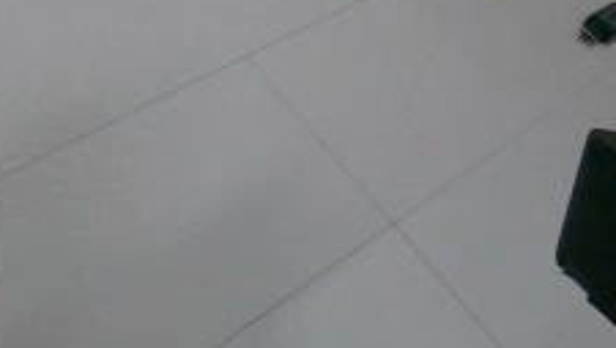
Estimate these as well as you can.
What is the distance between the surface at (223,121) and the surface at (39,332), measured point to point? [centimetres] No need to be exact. 10 centimetres
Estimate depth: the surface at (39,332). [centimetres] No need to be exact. 18 centimetres
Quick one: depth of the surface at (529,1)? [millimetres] 306 millimetres
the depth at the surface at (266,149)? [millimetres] 230 millimetres
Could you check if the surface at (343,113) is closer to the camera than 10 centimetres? no
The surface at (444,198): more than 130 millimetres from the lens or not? yes
